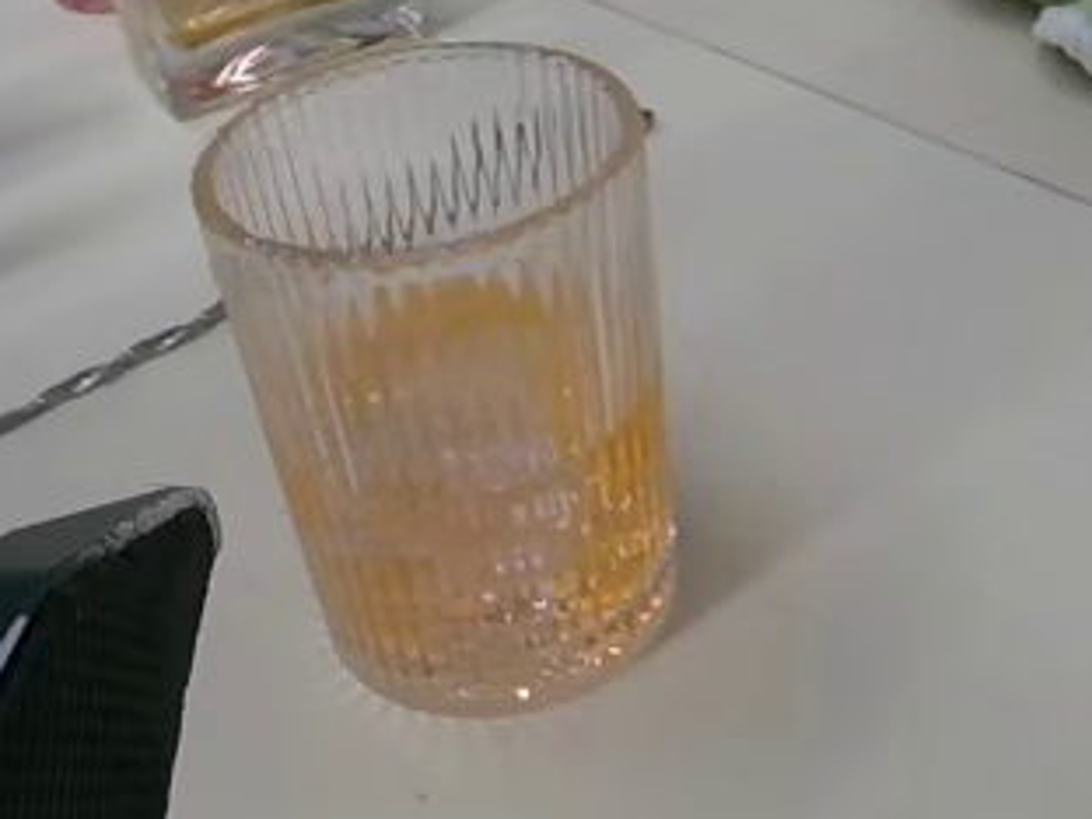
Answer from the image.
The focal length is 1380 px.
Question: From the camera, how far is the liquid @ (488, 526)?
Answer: 8.2 inches

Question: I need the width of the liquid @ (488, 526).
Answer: 2.4 inches

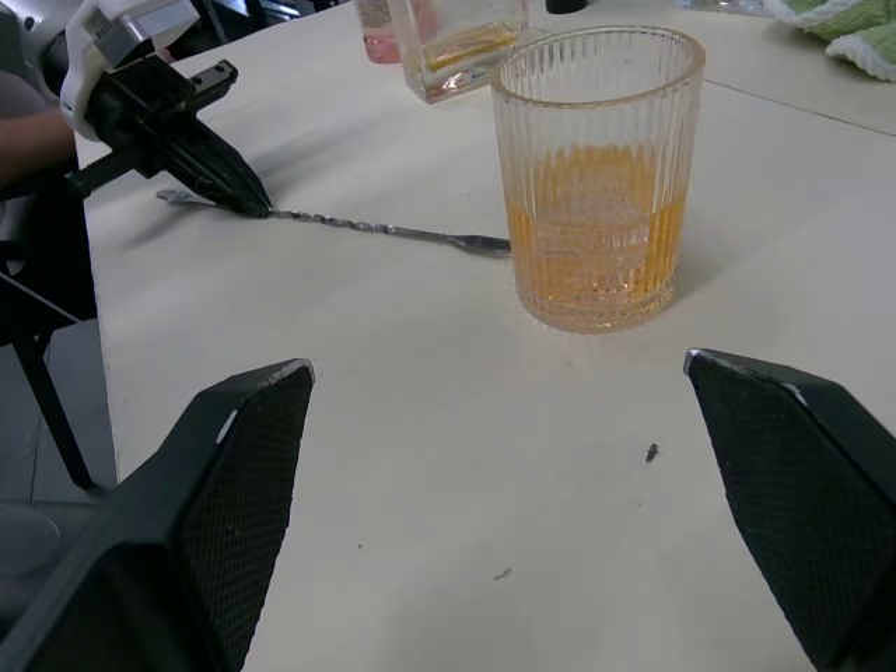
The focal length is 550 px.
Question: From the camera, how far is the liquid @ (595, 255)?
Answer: 7.6 inches

